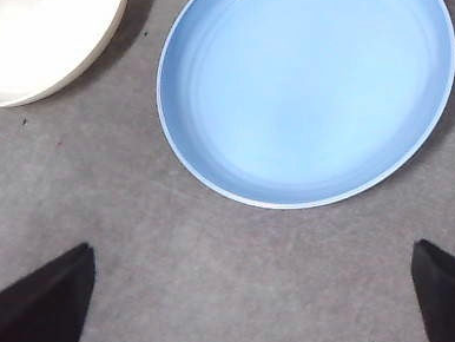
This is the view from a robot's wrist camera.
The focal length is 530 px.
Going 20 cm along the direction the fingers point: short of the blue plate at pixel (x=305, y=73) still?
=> Yes.
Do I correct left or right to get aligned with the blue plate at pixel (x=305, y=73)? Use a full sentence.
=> Relative to the end effector, the blue plate at pixel (x=305, y=73) falls on the right.
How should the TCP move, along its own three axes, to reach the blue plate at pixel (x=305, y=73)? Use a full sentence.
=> The hand-frame displacement from the fingertips to the blue plate at pixel (x=305, y=73) is 3.6 cm right, 2.4 cm down and 25.4 cm forward.
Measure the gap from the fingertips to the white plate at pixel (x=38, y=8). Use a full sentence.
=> The white plate at pixel (x=38, y=8) sits 41.5 cm from the gripper's fingertips.
